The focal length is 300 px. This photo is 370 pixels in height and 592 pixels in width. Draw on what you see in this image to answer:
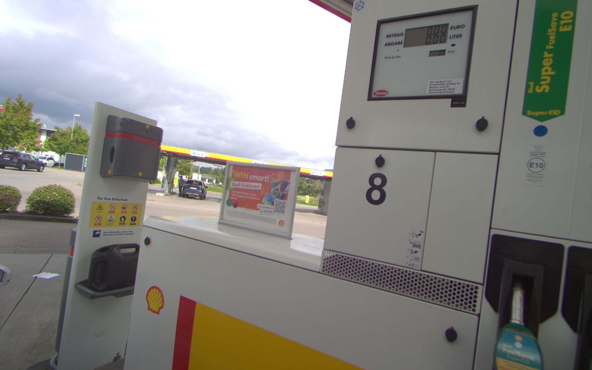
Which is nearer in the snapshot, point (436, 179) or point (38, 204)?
point (38, 204)

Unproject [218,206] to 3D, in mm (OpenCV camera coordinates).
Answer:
(-5548, 898, 21472)

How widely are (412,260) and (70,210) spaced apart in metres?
10.4

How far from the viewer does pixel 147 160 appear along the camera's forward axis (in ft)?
6.65

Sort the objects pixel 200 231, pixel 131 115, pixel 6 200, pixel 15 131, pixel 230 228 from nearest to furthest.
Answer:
pixel 131 115 < pixel 6 200 < pixel 200 231 < pixel 230 228 < pixel 15 131

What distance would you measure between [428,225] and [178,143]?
92.7ft

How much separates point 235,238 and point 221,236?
1.29ft

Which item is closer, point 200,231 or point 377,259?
point 377,259

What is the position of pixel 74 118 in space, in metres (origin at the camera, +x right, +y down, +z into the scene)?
(-34.17, -11.01, 46.72)

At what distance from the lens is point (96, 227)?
7792 millimetres

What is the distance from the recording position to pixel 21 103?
33113mm

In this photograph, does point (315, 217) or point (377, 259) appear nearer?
point (377, 259)

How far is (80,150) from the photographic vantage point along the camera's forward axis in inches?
1916

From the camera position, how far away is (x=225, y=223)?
13.9 meters

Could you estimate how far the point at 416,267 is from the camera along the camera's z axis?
28.9ft

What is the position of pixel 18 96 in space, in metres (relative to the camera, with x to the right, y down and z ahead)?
(-30.30, -10.19, 33.10)

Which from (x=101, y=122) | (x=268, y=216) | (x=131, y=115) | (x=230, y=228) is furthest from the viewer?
(x=268, y=216)

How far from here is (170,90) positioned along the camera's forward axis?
2.01m

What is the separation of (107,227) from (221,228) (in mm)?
4464

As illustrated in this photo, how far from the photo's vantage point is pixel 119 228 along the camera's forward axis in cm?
803

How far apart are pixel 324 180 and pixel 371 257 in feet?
71.1

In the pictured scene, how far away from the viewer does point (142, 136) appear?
1.98 metres

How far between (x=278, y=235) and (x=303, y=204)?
31.9 m
